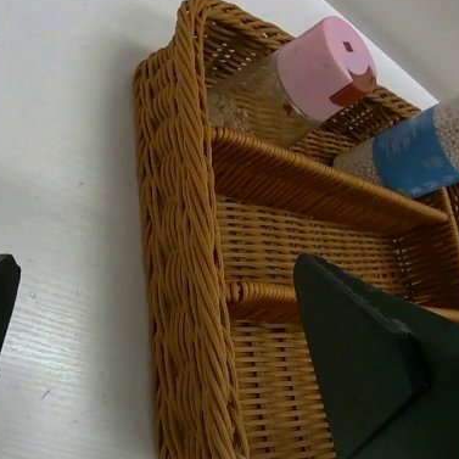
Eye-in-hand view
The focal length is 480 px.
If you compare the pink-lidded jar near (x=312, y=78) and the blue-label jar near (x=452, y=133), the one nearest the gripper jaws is the pink-lidded jar.
